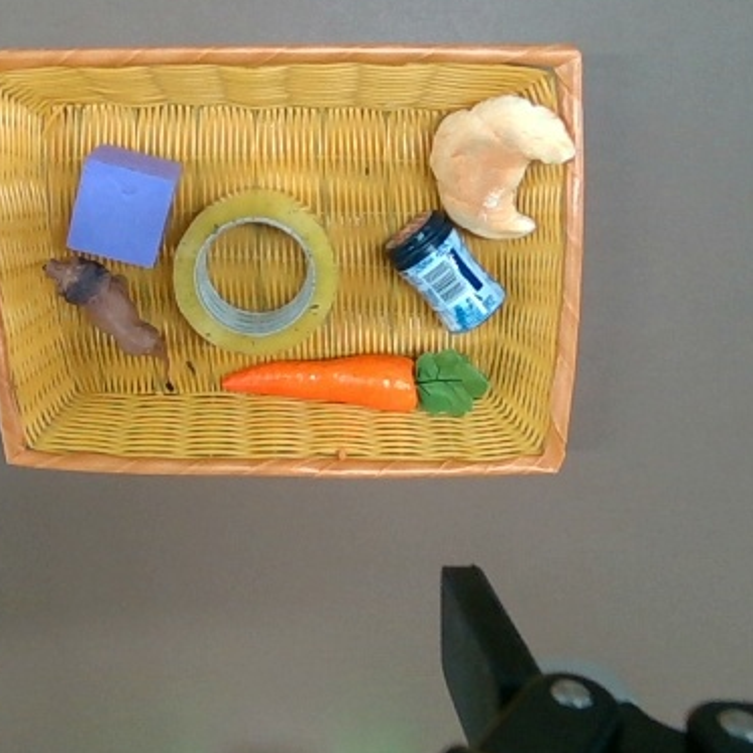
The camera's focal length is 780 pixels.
If the purple block at column 128, row 186 were pushed straight toward the tape, which way would it move from the camera's view, left or right?
right
Suppose the tape leans over sideways onto the purple block at column 128, row 186. Which side of the tape should be propped, left or right, camera's view?
left
Taking image rows numbered from the bottom, is the row of the tape minus the row of the purple block at column 128, row 186 positive or negative?
negative
